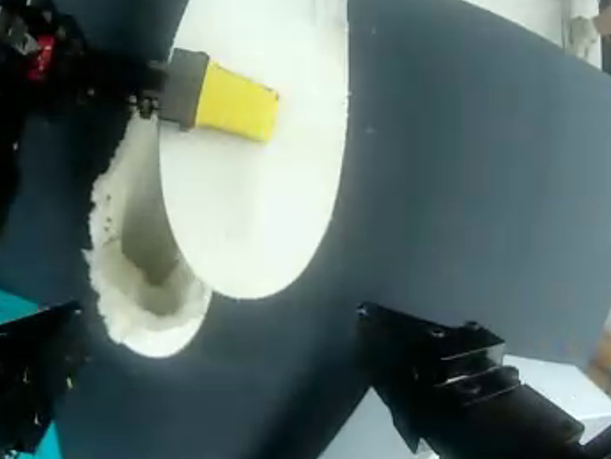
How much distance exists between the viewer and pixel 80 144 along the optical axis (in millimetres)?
286

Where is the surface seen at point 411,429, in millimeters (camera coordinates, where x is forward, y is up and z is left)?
(78, -47, -27)

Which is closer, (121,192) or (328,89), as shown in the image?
(328,89)

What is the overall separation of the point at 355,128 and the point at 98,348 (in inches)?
13.42

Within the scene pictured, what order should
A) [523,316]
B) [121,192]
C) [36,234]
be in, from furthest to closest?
[523,316], [36,234], [121,192]

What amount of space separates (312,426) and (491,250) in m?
0.280

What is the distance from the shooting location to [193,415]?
38.2cm

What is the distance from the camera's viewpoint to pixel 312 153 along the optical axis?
16.2 centimetres

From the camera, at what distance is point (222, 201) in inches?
5.95

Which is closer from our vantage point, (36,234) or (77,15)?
(77,15)

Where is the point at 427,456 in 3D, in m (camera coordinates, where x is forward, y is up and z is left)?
(0.263, -0.191, -0.114)

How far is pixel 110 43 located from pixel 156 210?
0.162 m

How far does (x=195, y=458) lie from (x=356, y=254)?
328 mm

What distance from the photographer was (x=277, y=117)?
153mm

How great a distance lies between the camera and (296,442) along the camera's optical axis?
41.3cm

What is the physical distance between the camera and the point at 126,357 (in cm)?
35.0

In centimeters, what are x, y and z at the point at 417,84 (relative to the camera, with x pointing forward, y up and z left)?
(31.8, 12.8, -10.8)

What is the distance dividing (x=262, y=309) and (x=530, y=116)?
34.8cm

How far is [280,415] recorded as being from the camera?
39.6cm

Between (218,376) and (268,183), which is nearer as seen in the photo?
(268,183)

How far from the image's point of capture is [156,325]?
19.9cm

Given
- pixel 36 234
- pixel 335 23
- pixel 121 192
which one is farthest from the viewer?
pixel 36 234
